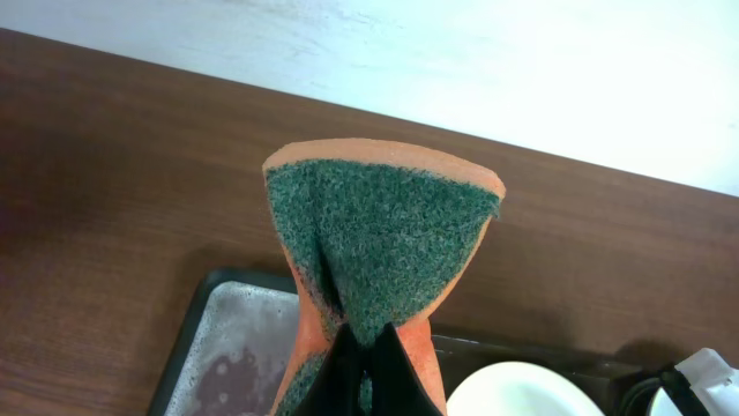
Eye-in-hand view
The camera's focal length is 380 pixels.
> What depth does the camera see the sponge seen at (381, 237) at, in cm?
9.6
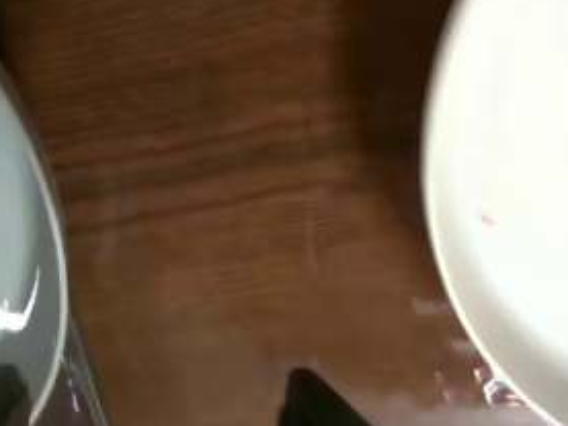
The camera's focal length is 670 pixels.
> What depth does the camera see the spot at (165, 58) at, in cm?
17.3
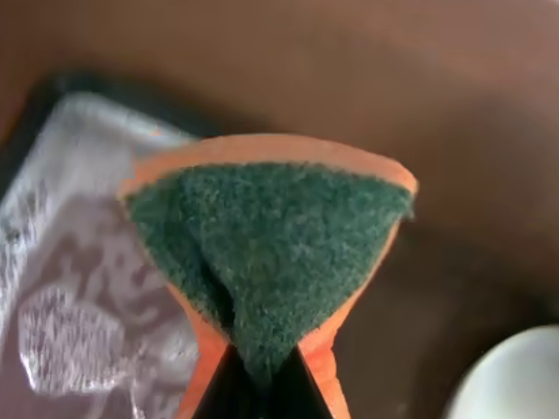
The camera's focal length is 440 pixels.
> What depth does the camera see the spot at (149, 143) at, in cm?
27.0
